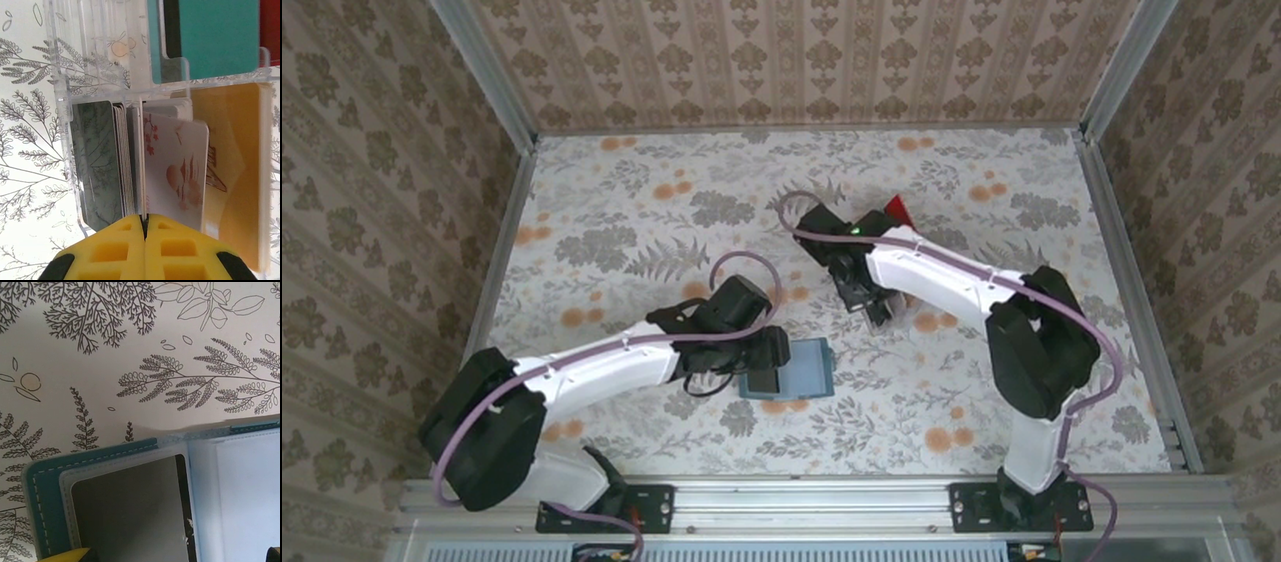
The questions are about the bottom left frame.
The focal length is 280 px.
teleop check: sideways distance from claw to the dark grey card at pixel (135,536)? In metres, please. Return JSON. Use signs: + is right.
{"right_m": -0.02}

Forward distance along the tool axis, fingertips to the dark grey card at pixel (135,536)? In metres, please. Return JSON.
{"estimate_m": 0.02}

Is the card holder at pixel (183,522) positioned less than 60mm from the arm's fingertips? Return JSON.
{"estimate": true}

